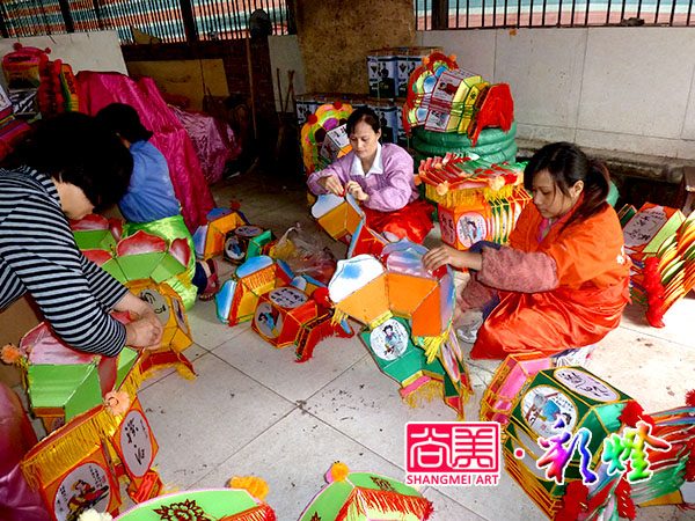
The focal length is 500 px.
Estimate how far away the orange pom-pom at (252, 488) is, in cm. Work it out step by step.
Opposite edges: (229, 479), (267, 494)
Physical size ≈ 8.8 cm
Size in the image = √((267 - 229)² + (494 - 479)²) = 41 px
Depth = focal length · physical size / size in the image = 500 · 8.8 / 41 = 107.3 cm
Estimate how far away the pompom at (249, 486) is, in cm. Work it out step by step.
Opposite edges: (230, 479), (267, 494)
Physical size ≈ 8.8 cm
Size in the image = √((267 - 230)² + (494 - 479)²) = 40 px
Depth = focal length · physical size / size in the image = 500 · 8.8 / 40 = 110.0 cm
